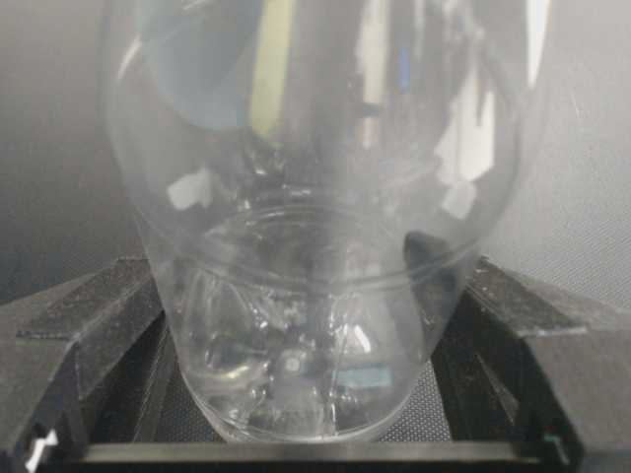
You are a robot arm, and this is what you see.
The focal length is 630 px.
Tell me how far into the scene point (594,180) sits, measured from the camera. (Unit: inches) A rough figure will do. Approximately 8 in.
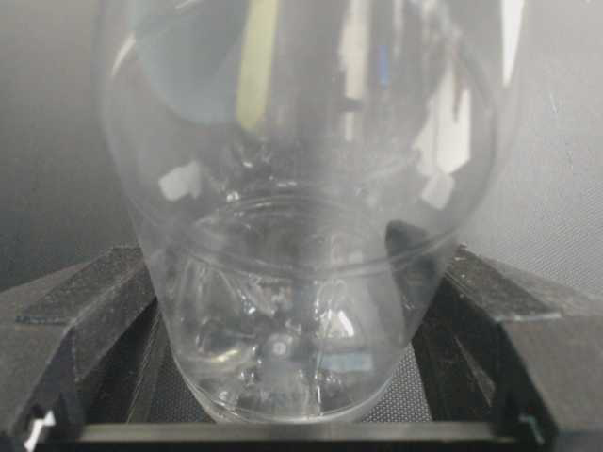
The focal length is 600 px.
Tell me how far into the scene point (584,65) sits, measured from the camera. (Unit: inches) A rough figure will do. Approximately 8 in.
